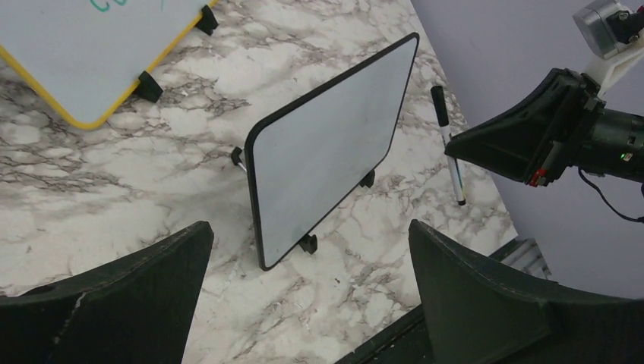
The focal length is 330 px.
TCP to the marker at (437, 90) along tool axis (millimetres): 205
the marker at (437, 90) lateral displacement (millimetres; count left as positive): -122
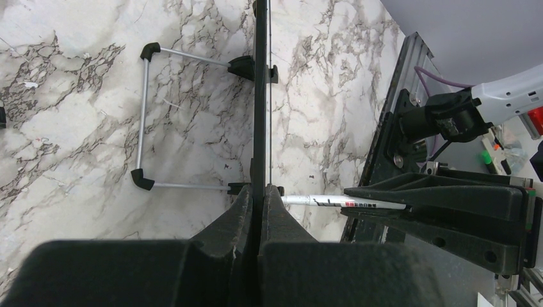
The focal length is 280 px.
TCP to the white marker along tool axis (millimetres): 45
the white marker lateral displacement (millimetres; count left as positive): -54
